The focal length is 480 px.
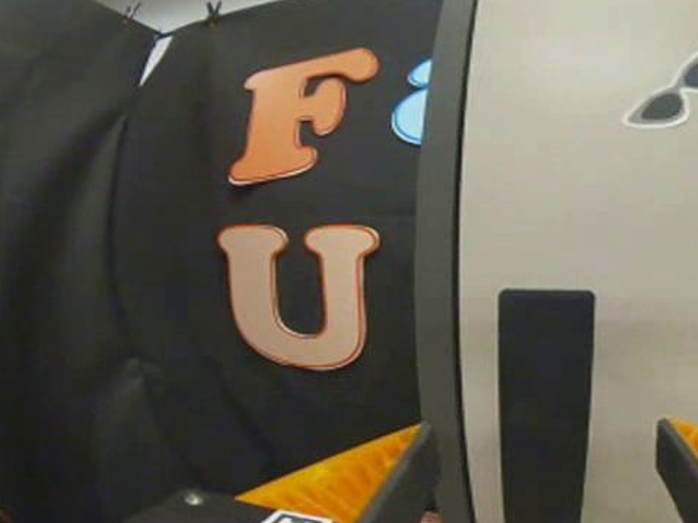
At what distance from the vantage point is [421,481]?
13.5 centimetres

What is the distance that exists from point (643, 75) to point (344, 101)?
70.7 centimetres

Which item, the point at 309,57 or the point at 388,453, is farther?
the point at 309,57

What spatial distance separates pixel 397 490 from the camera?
116mm

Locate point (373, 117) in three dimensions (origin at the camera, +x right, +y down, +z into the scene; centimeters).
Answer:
(3.0, -28.3, 78.9)

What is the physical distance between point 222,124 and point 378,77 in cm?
30.9

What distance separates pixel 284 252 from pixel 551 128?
2.194ft

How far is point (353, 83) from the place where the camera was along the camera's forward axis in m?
0.80

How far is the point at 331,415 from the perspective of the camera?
787 millimetres

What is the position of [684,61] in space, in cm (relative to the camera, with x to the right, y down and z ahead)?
(13.0, -9.8, 14.0)

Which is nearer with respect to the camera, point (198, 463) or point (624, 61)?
point (624, 61)

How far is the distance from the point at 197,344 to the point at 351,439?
1.096 feet

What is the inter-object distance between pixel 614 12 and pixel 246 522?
242mm

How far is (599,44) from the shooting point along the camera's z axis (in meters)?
0.16

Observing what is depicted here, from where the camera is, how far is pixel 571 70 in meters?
0.16

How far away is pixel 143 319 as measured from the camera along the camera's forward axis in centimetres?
85.2

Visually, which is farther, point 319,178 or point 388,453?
point 319,178

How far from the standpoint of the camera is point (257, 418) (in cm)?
80.3

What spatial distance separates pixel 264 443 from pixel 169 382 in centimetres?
22.3

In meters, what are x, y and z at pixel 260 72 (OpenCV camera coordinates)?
(-0.203, -0.398, 0.835)

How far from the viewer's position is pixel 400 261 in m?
0.76
